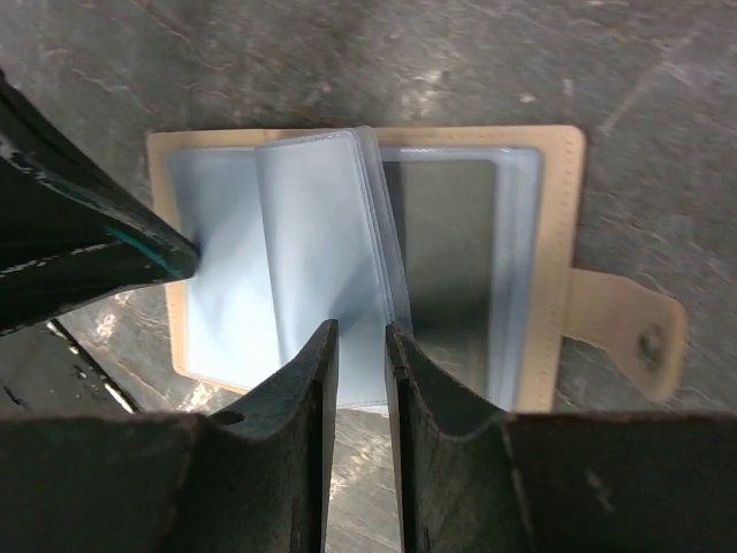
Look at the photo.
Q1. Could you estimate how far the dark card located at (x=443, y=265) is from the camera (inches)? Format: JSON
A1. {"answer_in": 6}

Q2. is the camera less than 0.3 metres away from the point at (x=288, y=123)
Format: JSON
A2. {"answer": true}

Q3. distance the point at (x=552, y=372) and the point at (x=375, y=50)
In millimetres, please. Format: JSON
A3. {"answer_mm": 116}

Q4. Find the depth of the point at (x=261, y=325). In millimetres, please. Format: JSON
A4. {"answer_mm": 178}

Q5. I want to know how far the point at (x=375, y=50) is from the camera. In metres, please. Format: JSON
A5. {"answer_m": 0.14}

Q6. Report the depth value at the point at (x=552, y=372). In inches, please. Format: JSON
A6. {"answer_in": 6}

